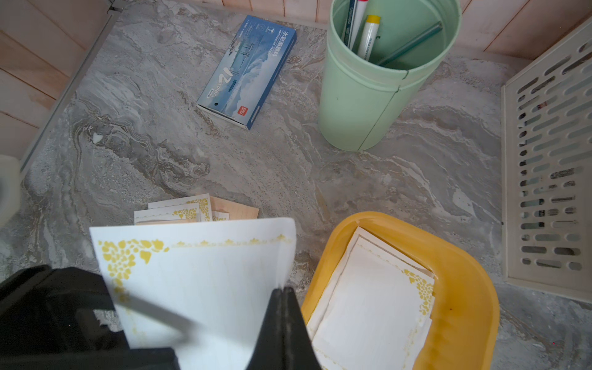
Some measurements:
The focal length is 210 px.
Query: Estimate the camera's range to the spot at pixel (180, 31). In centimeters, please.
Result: Approx. 41.8 centimeters.
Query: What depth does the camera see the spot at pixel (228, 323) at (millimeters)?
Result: Approx. 103 millimeters.
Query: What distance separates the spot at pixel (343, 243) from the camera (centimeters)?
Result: Approx. 25.9 centimeters.
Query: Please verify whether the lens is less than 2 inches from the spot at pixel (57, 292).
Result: No.
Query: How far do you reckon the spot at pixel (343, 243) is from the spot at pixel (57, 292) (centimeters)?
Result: Approx. 24.5 centimeters.
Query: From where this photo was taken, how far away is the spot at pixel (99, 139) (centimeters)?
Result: Approx. 37.6 centimeters.
